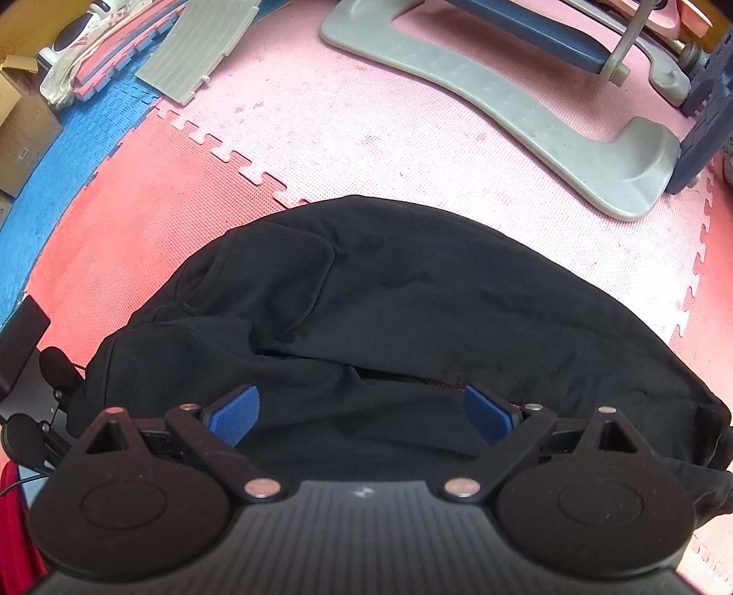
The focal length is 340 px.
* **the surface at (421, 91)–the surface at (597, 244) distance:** 13.1 in
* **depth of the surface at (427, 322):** 12.2 in
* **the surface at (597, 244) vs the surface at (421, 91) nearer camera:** the surface at (597, 244)
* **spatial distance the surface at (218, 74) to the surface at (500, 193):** 21.3 in
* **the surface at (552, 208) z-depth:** 15.2 in
